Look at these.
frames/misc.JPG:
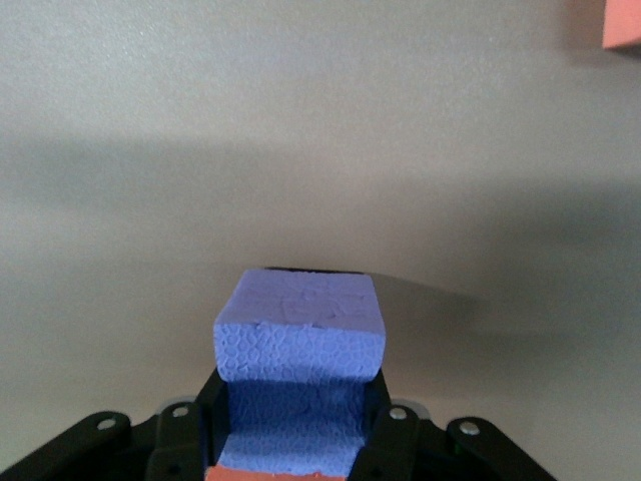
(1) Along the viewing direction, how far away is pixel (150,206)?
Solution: 0.189 meters.
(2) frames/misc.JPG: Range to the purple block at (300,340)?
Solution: 0.128 meters.
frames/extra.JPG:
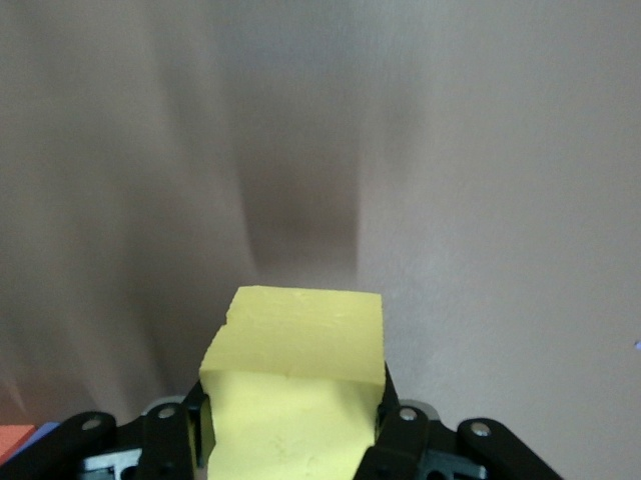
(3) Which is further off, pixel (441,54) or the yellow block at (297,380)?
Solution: Pixel (441,54).
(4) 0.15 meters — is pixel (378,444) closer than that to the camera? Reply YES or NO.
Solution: YES.
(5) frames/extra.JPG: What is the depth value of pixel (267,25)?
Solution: 0.210 meters.
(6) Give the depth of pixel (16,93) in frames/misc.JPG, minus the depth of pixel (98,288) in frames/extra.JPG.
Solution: -0.099 meters.
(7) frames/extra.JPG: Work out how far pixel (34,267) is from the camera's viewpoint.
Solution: 0.275 meters.
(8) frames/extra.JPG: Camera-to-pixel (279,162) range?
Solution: 0.233 meters.
